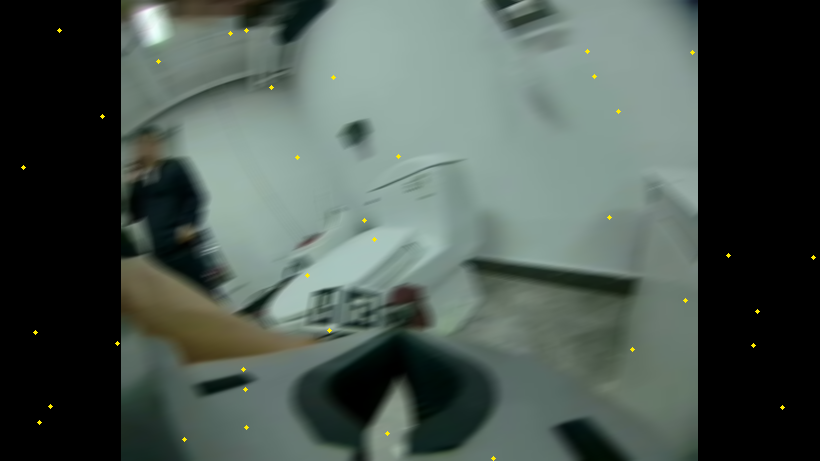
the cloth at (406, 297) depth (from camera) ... 13 in
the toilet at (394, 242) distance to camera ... 17 in
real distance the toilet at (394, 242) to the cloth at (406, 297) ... 6 in
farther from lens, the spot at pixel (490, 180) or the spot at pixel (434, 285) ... The spot at pixel (490, 180)
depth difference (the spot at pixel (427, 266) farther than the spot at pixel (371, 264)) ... 3 in
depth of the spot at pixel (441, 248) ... 18 in
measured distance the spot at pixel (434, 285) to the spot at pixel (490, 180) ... 20 in
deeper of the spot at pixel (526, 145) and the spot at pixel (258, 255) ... The spot at pixel (258, 255)
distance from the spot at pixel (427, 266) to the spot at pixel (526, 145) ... 23 in
